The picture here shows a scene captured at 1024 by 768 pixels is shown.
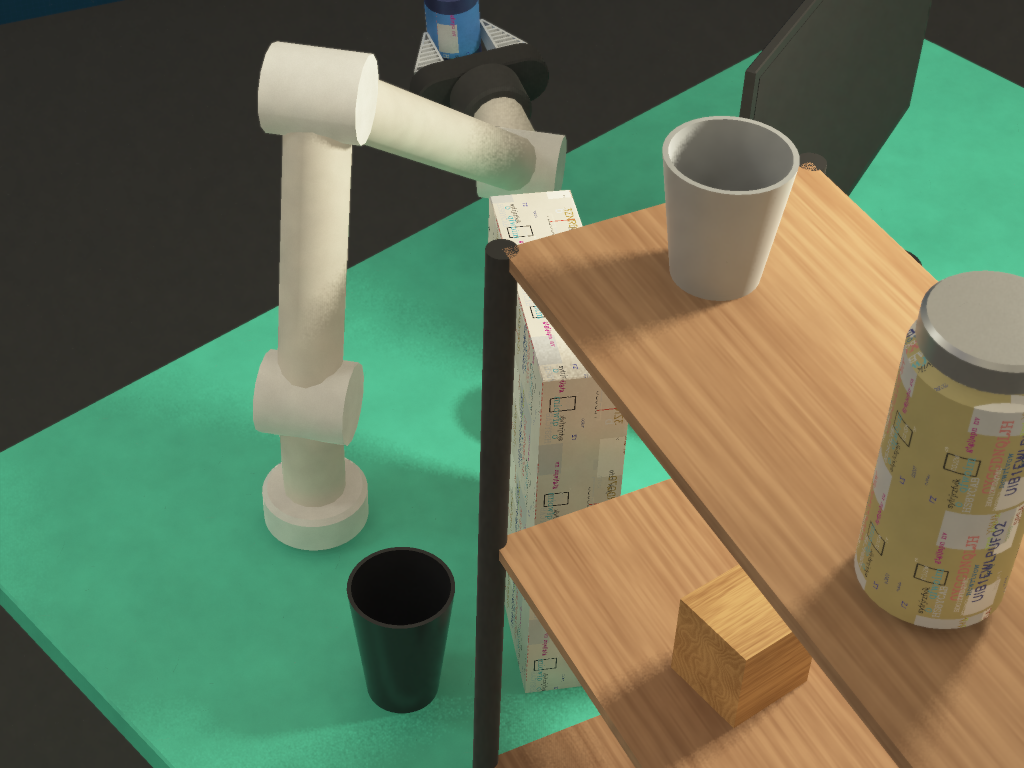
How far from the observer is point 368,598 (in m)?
1.277

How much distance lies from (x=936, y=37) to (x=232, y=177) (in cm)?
156.2

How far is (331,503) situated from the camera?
1401 mm

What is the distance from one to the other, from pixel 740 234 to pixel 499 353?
169 millimetres

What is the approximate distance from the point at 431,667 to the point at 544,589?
8.69 inches

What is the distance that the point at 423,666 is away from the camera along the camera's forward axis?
1255 millimetres

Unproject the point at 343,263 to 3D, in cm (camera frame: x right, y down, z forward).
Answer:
(-12.3, -8.8, 129.2)

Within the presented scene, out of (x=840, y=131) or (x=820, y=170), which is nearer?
(x=820, y=170)

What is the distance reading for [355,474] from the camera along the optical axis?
1425 mm

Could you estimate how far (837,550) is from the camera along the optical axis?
2.599 feet

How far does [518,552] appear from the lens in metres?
1.094

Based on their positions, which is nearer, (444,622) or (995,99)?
(444,622)

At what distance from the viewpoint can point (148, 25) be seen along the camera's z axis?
3.764m

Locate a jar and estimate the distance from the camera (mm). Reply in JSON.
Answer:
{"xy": [951, 459], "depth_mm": 689}

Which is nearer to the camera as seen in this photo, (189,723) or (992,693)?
(992,693)

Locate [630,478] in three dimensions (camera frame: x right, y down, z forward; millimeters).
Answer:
(99, 79, 1481)

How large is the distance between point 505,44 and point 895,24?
0.362 m

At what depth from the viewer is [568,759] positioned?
125.7cm
